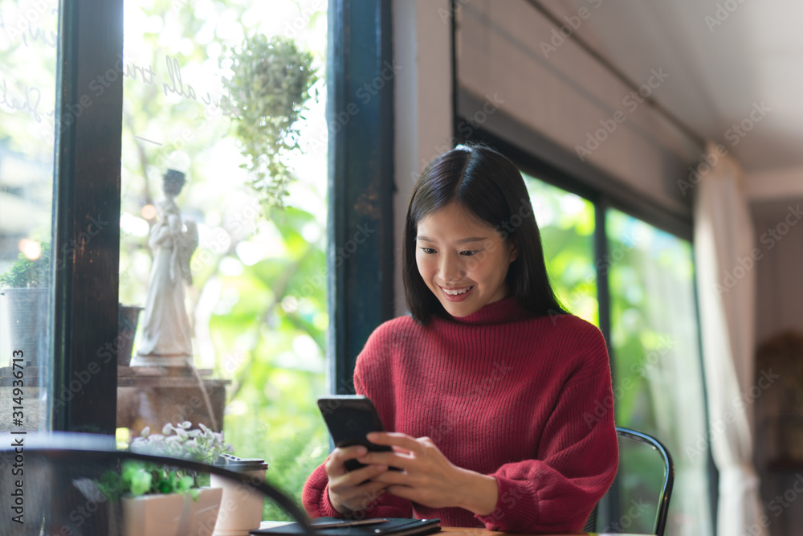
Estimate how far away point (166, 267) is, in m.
1.444
